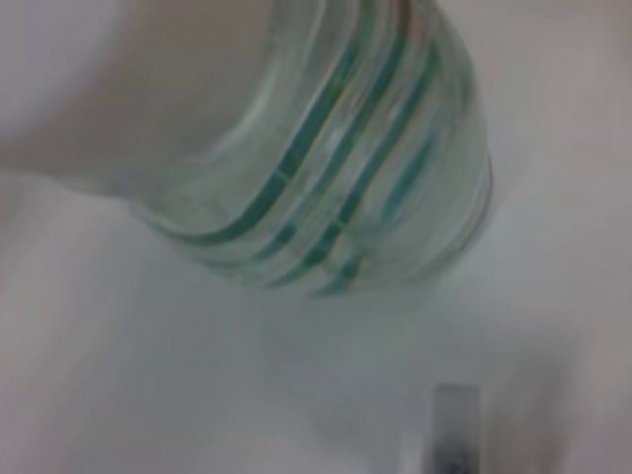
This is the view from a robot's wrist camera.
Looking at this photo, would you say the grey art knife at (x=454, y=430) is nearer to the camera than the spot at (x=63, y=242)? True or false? true
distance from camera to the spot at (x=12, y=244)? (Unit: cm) Looks like 25.7 cm.
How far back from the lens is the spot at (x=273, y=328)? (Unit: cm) 22.0 cm.
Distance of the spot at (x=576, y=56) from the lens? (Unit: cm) Maybe 19.4 cm.
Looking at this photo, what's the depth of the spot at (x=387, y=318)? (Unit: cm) Depth: 20.8 cm.
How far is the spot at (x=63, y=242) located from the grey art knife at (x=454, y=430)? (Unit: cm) Close to 17.0 cm.
